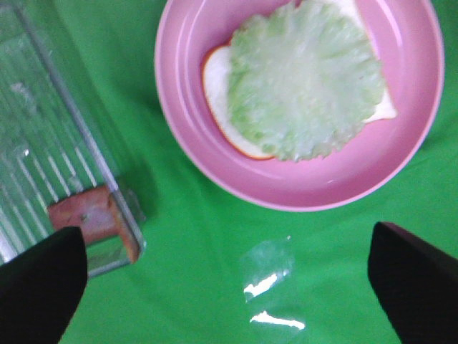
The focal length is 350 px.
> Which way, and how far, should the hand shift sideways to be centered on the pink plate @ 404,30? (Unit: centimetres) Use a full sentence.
To be in line with the pink plate @ 404,30, the fingertips should slide 13.6 centimetres right.
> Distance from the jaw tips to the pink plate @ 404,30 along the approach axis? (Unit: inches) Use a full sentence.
The remaining forward travel before the fingers are even with the pink plate @ 404,30 is 7.1 inches.
